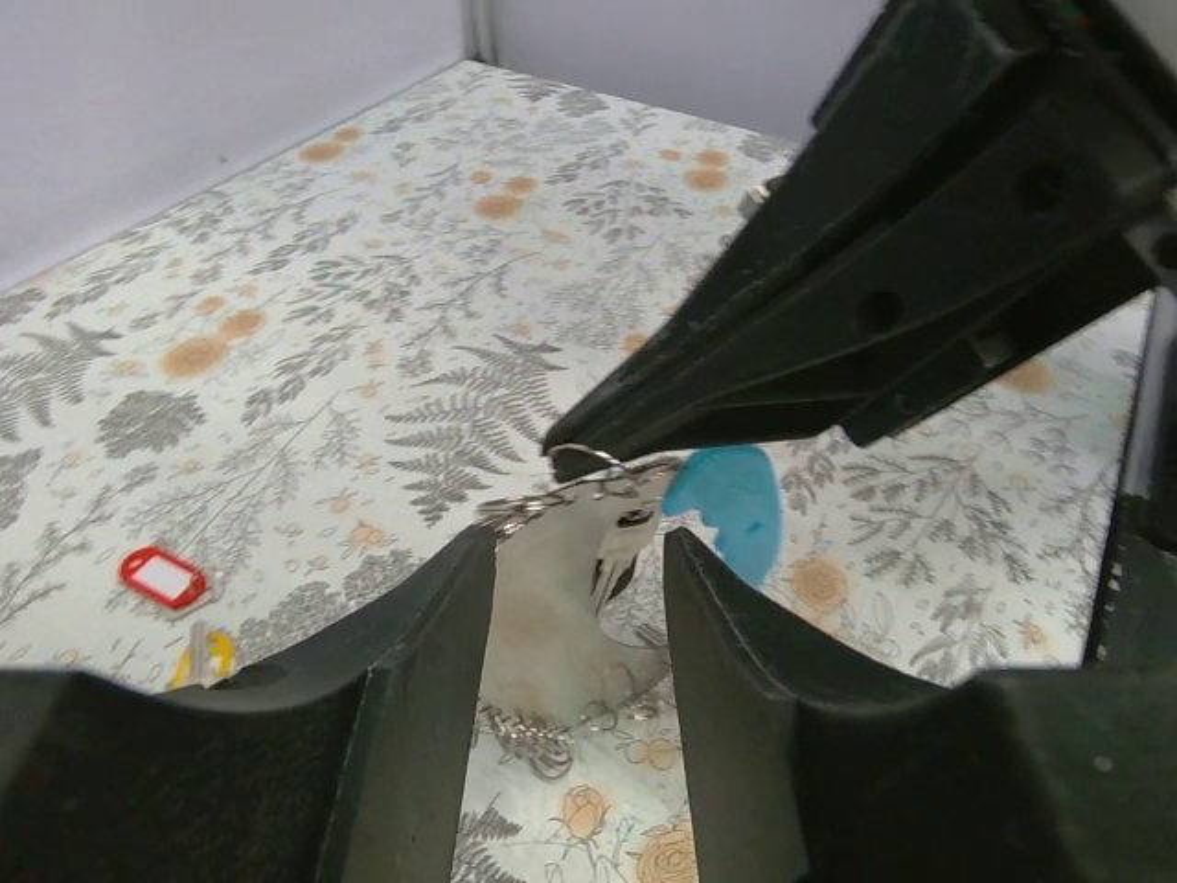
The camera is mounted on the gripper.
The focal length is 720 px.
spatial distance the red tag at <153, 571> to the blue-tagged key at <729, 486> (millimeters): 294
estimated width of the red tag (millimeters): 22
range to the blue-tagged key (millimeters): 215
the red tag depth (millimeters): 348
